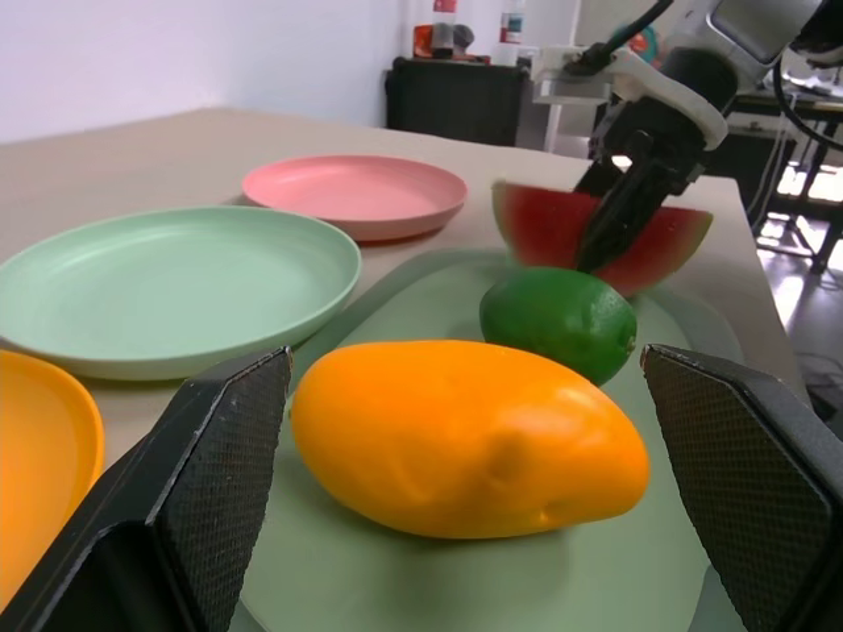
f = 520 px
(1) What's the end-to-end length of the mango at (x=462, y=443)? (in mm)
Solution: 104 mm.
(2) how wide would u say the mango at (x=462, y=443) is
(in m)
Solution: 0.062 m.
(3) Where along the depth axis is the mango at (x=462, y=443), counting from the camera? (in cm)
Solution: 13.9 cm.
